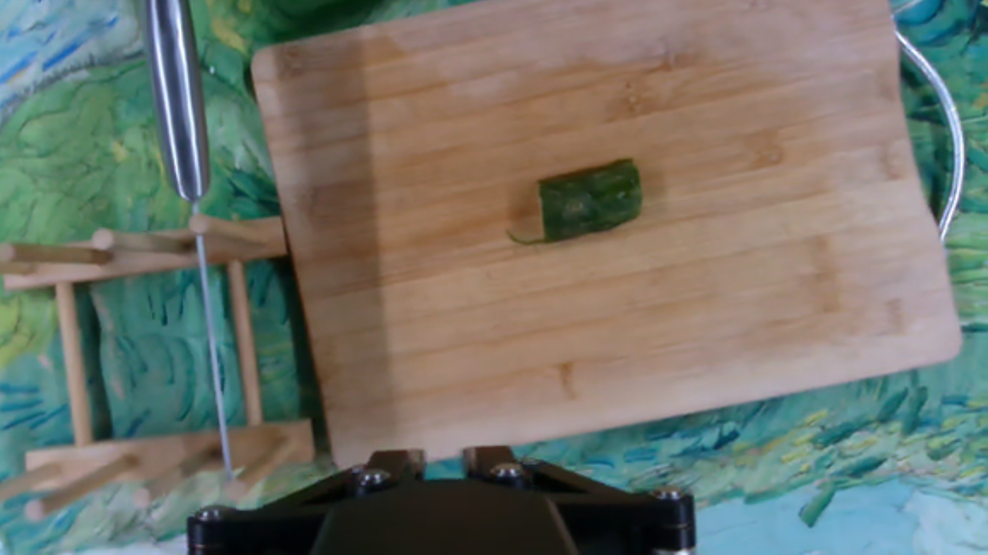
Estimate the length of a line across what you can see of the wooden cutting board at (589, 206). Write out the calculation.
Real size ≈ 32.9 cm
Edge pixels: (296, 267), (909, 140)
Apparent size = √((909 − 296)² + (267 − 140)²) = 626 px
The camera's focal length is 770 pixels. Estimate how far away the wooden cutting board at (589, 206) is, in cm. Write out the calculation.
Distance = focal length × real size ÷ apparent size = 770 × 32.9 ÷ 626 = 40.5 cm
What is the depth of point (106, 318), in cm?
43.9
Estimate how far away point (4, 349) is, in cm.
43.8
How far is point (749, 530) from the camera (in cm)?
42.2
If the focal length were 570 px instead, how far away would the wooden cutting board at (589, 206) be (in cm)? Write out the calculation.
Distance = focal length × real size ÷ apparent size = 570 × 32.9 ÷ 626 = 30.0 cm
